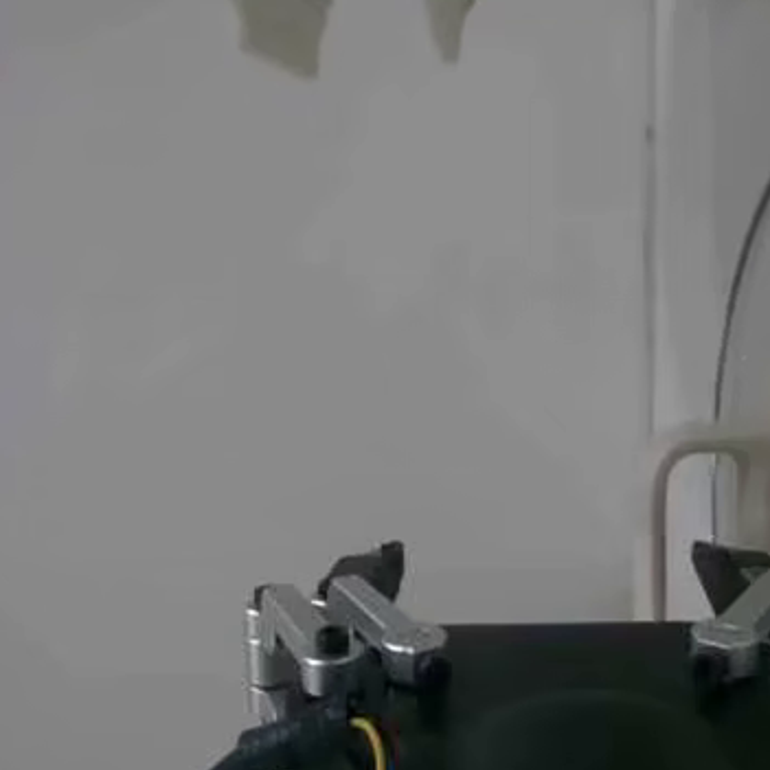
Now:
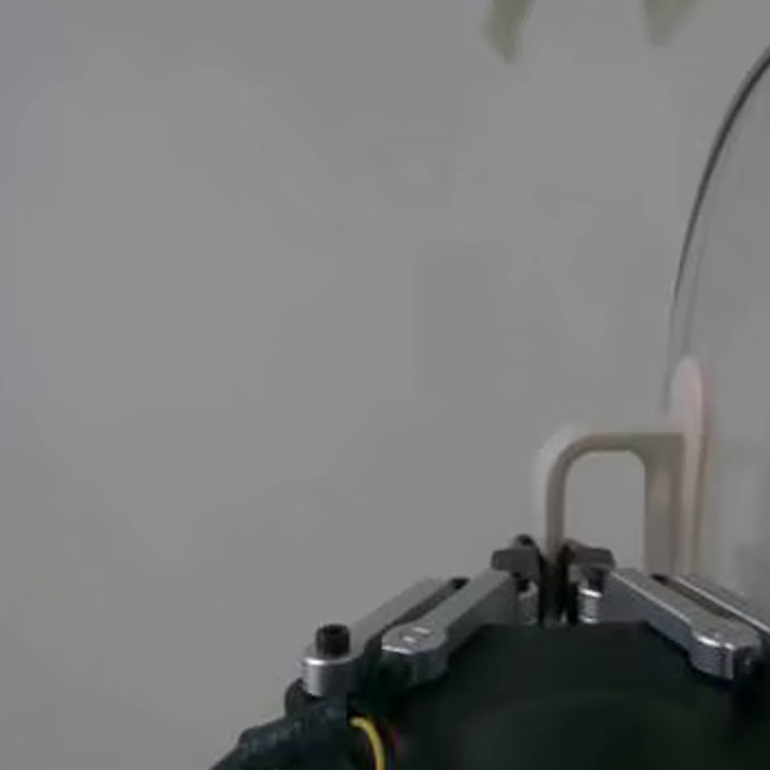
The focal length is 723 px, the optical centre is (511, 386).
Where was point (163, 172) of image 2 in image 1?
[16, 197]
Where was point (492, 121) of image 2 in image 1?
[354, 138]
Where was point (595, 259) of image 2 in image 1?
[465, 272]
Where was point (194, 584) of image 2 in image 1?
[74, 621]
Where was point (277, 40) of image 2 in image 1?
[129, 60]
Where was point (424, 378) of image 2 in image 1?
[301, 398]
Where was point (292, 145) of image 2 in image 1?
[151, 167]
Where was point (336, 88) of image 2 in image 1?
[193, 108]
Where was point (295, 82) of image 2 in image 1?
[150, 103]
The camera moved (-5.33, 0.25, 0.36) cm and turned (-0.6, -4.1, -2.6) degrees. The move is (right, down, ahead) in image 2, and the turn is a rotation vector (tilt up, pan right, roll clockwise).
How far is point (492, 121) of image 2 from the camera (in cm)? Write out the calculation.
In image 1: (354, 138)
Lens distortion: small
Corrected for the turn = (354, 138) rotated by (0.6, 4.1, 2.6) degrees = (418, 127)
Parallax in x = 418 - 492 = -74 px
Pixels from centre = 418 - 511 = -93 px
Depth = (focal length * move right - pixels from centre * move ahead) / parallax = (723 * (-5.33) - (-93) * 0.36) / (-74) = (-3853.59 - (-33.48)) / (-74) = -3820.11 / (-74) = 51.6 cm
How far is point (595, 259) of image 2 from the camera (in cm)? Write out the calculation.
In image 1: (465, 272)
Lens distortion: small
Corrected for the turn = (465, 272) rotated by (0.6, 4.1, 2.6) degrees = (522, 264)
Parallax in x = 522 - 595 = -73 px
Pixels from centre = 522 - 511 = 11 px
Depth = (focal length * move right - pixels from centre * move ahead) / parallax = (723 * (-5.33) - 11 * 0.36) / (-73) = (-3853.59 - 3.96) / (-73) = -3857.55 / (-73) = 52.8 cm
